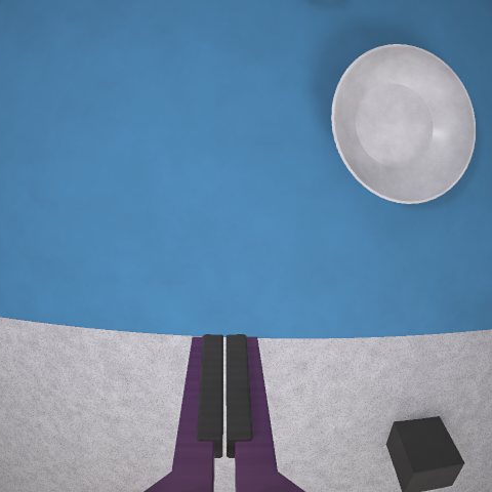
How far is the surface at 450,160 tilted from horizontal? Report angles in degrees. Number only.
51
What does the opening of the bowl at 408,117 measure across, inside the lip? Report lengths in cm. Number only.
15.5
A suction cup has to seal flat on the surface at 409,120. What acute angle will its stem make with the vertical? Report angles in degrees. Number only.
0
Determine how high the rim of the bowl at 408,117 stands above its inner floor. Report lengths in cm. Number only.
3.9
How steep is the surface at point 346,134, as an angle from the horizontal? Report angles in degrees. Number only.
41
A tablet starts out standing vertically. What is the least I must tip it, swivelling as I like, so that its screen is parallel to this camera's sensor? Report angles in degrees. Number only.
75
